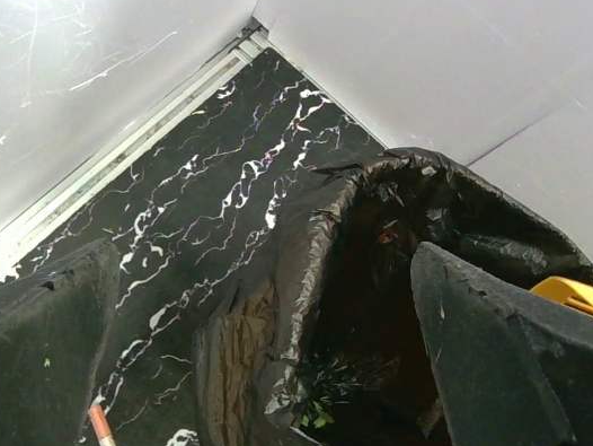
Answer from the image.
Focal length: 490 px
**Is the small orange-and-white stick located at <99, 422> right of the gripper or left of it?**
left

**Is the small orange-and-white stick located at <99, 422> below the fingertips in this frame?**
yes

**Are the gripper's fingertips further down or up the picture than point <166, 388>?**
up

